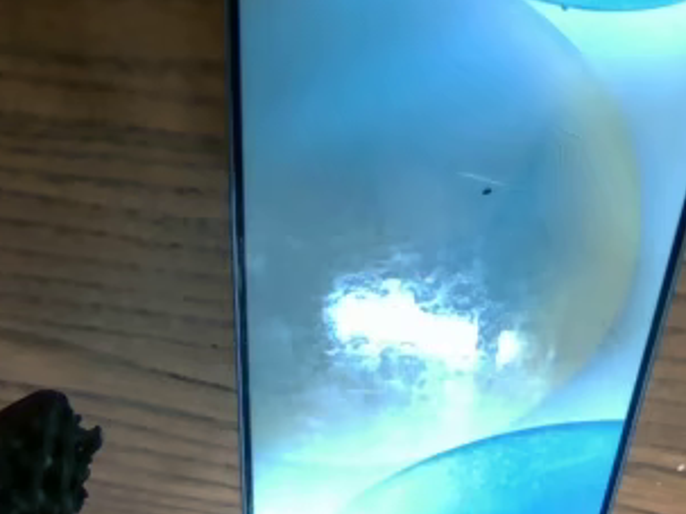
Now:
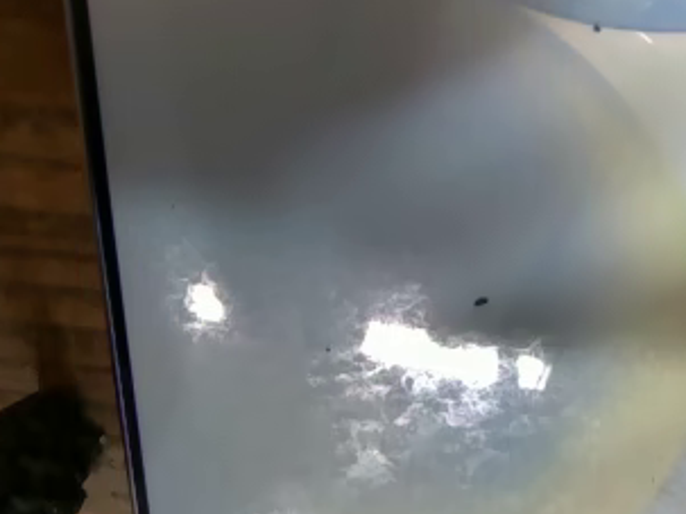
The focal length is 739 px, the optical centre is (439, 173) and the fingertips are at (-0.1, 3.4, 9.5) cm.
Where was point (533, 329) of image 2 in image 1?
[521, 212]
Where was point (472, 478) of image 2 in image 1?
[477, 323]
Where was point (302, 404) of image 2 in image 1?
[360, 268]
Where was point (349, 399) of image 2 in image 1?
[394, 263]
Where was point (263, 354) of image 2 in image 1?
[335, 231]
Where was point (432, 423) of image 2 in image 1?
[451, 281]
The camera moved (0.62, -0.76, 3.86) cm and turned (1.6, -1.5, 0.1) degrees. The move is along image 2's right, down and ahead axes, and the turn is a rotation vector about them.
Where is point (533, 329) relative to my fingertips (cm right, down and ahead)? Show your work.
Same point in image 1: (521, 212)
Lens distortion: small
With the camera's turn undone = (521, 212) rotated by (-1.6, 1.5, -0.1) degrees = (541, 233)
Parallax in y = 233 - 329 = -96 px
Pixels from centre = 233 - 173 = 60 px
Depth = (focal length * move down - pixels from centre * move ahead) / parallax = (739 * (-0.76) - 60 * 3.86) / (-96) = (-561.64 - 231.6) / (-96) = -793.24 / (-96) = 8.3 cm
Right of the camera = (x - centre x) * depth / focal length = (533 - 439) * 8.3 / 739 = 1.1 cm
Down from the camera = (y - centre y) * depth / focal length = (329 - 173) * 8.3 / 739 = 1.8 cm
Offset = (right, down, depth) - fingertips = (1.1, 1.8, 8.3) - (-0.1, 3.4, 9.5) = (1.2, -1.6, -1.2) cm
Between the fingers? no
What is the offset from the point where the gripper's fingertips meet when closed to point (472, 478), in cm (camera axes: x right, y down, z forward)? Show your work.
Same point in image 1: (477, 323)
Lens distortion: small
With the camera's turn undone = (477, 323) rotated by (-1.6, 1.5, -0.1) degrees = (497, 345)
Parallax in y = 345 - 478 = -133 px
Pixels from centre = 345 - 173 = 172 px
Depth = (focal length * move down - pixels from centre * move ahead) / parallax = (739 * (-0.76) - 172 * 3.86) / (-133) = (-561.64 - 663.92) / (-133) = -1225.56 / (-133) = 9.2 cm
Right of the camera = (x - centre x) * depth / focal length = (472 - 439) * 9.2 / 739 = 0.4 cm
Down from the camera = (y - centre y) * depth / focal length = (478 - 173) * 9.2 / 739 = 3.8 cm
Offset = (right, down, depth) - fingertips = (0.4, 3.8, 9.2) - (-0.1, 3.4, 9.5) = (0.5, 0.4, -0.3) cm
Between the fingers? yes
